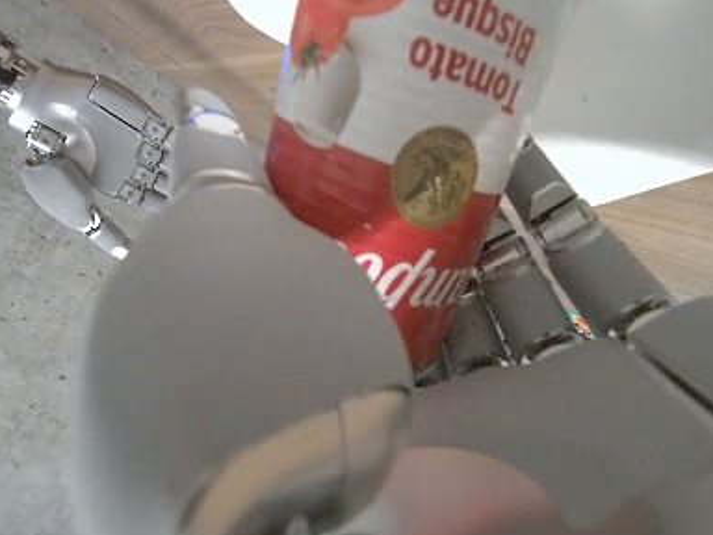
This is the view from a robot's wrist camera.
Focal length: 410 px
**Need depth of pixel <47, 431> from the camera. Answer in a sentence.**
From the lens, pixel <47, 431> is about 86.2 centimeters away.

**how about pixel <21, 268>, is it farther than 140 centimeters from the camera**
no

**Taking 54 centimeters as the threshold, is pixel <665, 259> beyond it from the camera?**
no

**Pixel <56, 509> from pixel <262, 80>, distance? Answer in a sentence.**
The 3D distance between pixel <56, 509> and pixel <262, 80> comes to 99.9 centimeters.

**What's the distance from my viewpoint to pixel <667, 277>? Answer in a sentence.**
The distance from the camera to pixel <667, 277> comes out to 25.4 centimeters.

